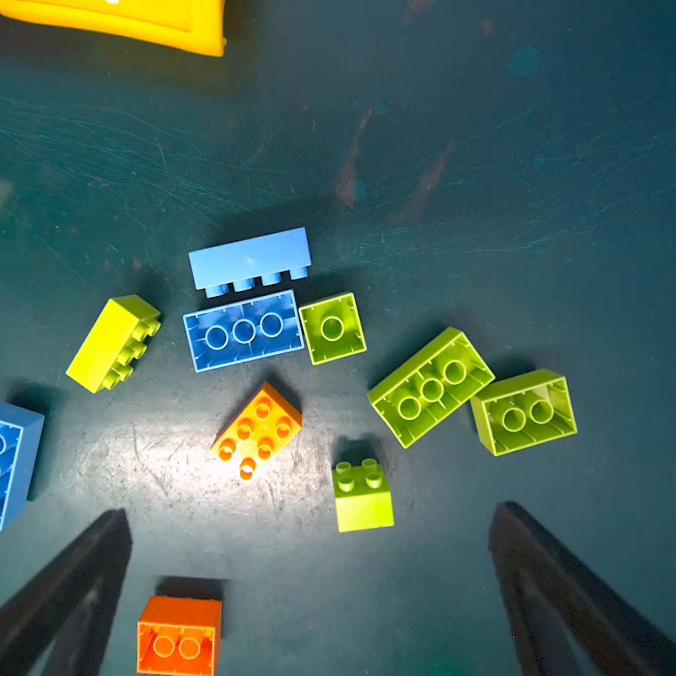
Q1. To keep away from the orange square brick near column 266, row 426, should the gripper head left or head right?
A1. right

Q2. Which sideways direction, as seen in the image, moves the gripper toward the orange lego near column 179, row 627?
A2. left

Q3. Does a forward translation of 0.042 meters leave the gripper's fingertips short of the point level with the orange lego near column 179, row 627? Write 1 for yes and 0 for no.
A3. 1

